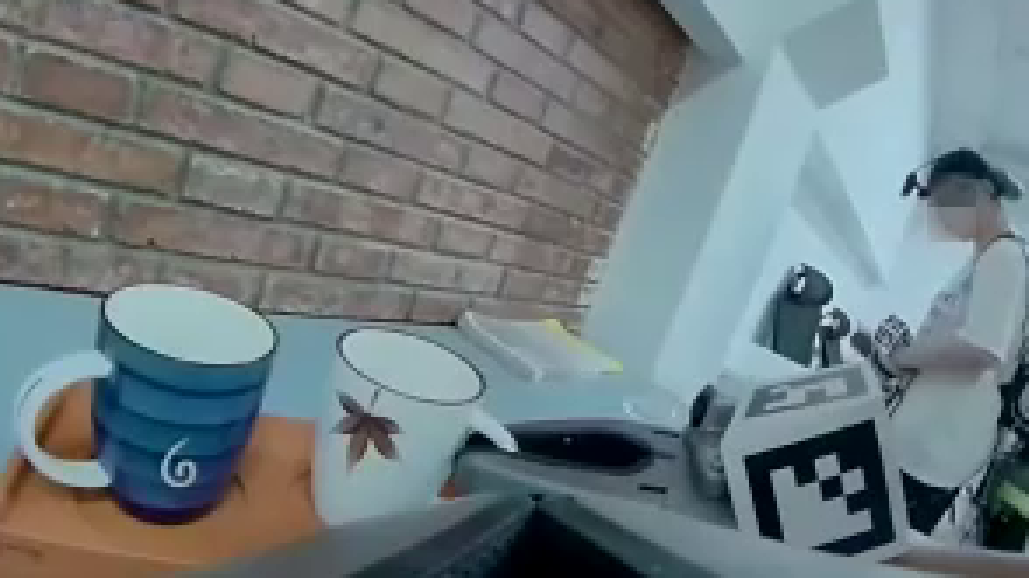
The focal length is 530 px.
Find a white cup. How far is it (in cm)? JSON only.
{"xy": [397, 418], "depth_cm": 21.9}
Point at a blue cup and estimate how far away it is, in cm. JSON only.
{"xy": [180, 362], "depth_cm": 17.3}
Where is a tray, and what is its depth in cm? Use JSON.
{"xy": [64, 551], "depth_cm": 15.2}
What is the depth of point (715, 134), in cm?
102.8
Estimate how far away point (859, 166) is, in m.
1.995
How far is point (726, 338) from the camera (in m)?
1.268
